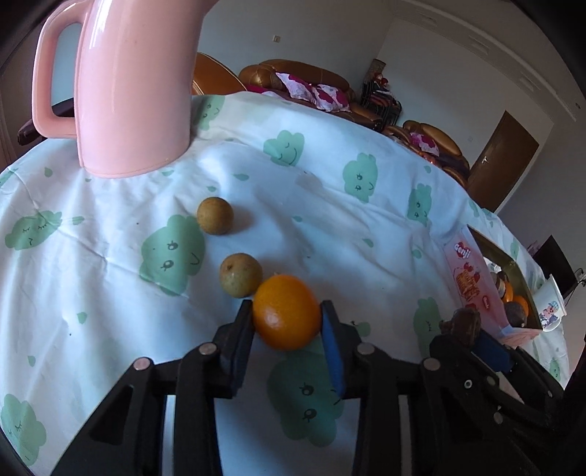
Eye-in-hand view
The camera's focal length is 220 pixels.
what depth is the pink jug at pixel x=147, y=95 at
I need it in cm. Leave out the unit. 13.1
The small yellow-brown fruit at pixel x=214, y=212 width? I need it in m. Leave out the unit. 0.025
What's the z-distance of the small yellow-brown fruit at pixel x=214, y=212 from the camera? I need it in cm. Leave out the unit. 14.1
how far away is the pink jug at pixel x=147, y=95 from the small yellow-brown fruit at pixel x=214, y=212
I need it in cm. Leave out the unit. 13.3
